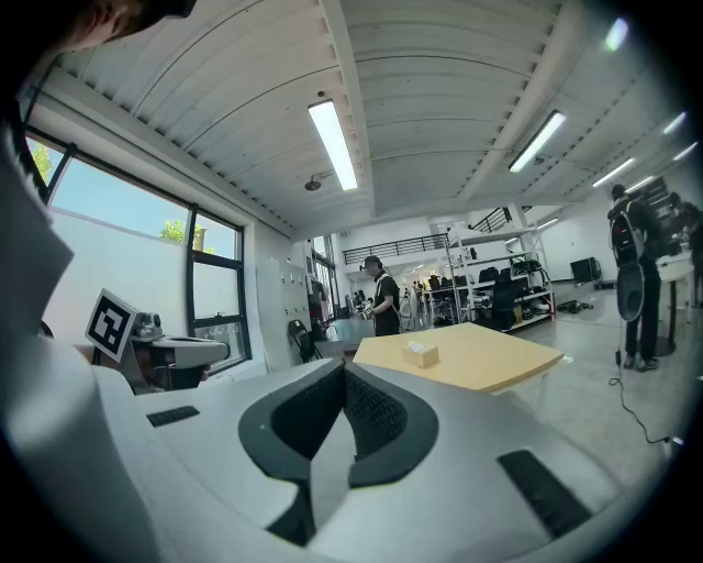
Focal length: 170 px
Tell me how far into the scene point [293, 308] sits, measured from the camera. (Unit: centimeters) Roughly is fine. 245 cm
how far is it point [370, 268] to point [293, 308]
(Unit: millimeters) 1324 mm
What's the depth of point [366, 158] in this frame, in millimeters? 1624 mm
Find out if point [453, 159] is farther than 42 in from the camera Yep
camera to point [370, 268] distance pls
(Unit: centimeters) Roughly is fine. 198 cm
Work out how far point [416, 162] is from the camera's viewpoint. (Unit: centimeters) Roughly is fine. 190 cm
